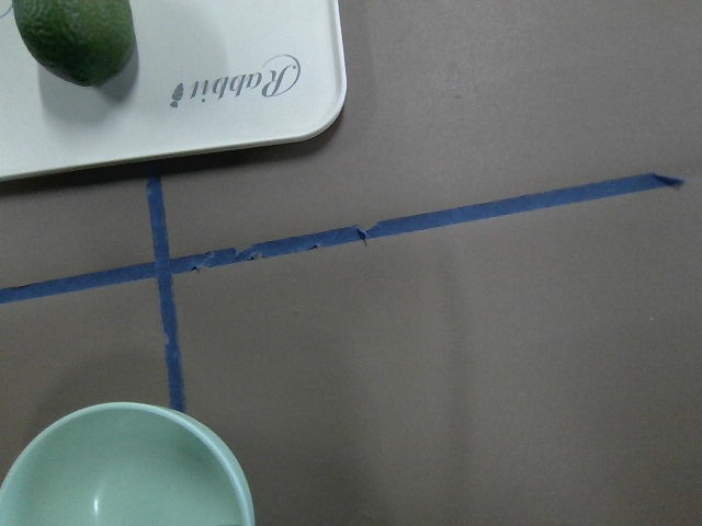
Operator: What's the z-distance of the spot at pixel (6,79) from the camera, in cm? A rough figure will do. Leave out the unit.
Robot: 35
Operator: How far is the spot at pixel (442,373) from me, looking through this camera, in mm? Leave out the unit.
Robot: 301
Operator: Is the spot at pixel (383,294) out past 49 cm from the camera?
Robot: No.
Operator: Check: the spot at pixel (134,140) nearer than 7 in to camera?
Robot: No.
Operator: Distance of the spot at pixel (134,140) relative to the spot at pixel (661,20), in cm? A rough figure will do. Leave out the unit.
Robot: 35
